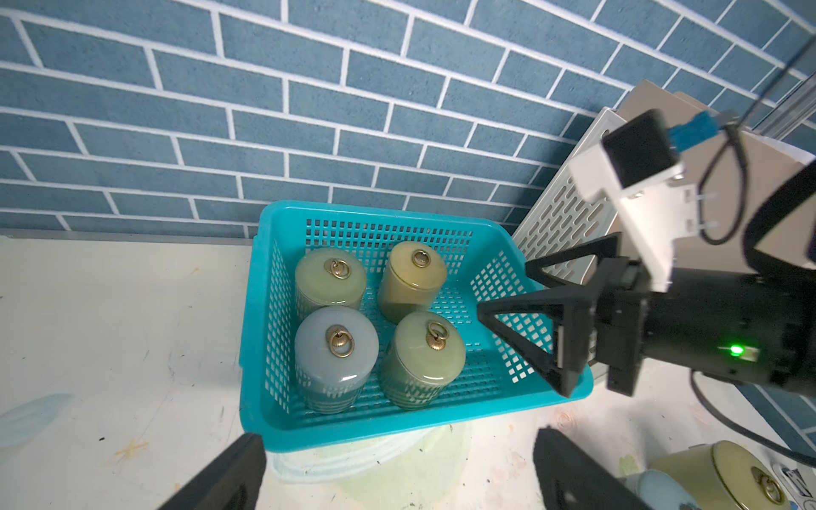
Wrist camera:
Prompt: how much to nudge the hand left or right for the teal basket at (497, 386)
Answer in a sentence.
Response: The TCP must translate sideways to align with the teal basket at (497, 386), by 136 mm right.

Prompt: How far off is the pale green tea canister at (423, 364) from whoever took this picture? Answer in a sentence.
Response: The scene depth at the pale green tea canister at (423, 364) is 285 mm.

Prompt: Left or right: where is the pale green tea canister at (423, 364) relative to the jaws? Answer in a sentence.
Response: To center on the pale green tea canister at (423, 364), the arm must translate right.

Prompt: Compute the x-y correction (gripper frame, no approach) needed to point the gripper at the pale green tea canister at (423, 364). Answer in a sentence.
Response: To center the pale green tea canister at (423, 364) on the tool axis, the gripper moves 25 mm right and 116 mm down.

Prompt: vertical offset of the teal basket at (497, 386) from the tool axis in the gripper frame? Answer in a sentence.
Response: The TCP, moving up or down in the tool frame to center on the teal basket at (497, 386), needs to go 220 mm down.

